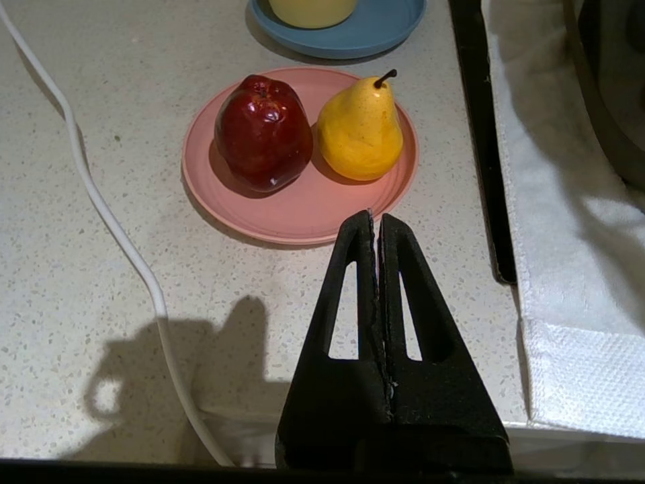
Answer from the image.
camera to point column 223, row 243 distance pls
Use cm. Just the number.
32.4
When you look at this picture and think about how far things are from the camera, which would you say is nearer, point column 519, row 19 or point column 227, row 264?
point column 227, row 264
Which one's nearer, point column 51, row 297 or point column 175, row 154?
point column 51, row 297
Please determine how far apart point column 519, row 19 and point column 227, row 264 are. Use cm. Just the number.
38.8
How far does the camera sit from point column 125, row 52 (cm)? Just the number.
43.4
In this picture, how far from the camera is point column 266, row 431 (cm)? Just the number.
26.1
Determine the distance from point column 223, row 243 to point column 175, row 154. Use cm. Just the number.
10.1
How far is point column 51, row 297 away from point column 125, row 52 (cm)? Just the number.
26.3
